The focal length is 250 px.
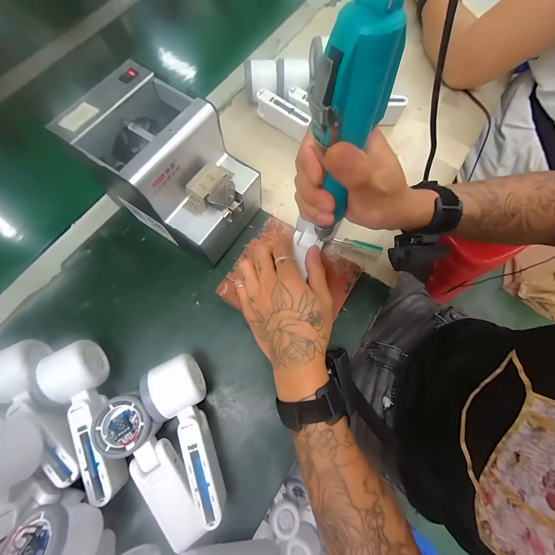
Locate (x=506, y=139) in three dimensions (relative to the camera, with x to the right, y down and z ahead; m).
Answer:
(0.441, -0.266, 0.491)

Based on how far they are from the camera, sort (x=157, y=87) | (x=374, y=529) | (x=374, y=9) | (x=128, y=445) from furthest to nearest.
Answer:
(x=157, y=87), (x=128, y=445), (x=374, y=529), (x=374, y=9)

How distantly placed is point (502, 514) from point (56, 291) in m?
0.520

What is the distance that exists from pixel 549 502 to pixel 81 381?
41.6cm

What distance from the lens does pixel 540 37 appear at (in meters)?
0.387

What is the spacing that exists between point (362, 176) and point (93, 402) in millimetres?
349

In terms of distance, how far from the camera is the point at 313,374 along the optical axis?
25.1 centimetres

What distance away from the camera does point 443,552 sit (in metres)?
0.520

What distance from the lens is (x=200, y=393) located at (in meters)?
0.284

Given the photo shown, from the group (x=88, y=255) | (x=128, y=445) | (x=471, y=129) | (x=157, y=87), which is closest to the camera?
(x=128, y=445)

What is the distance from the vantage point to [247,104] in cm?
46.1

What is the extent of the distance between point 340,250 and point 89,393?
0.361 metres

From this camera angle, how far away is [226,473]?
0.291 metres

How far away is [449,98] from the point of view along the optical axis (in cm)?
46.5

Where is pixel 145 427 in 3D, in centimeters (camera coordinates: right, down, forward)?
(-13.7, 15.6, 26.5)

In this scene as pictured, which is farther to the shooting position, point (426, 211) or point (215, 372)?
point (215, 372)

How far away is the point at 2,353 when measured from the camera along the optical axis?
0.289 meters

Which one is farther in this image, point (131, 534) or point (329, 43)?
point (131, 534)

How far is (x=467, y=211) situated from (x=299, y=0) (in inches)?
64.40

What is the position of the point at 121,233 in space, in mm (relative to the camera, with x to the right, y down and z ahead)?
(-231, -65, 378)

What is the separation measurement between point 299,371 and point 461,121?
0.526 m

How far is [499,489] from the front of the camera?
0.208 m

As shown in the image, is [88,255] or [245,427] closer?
[245,427]
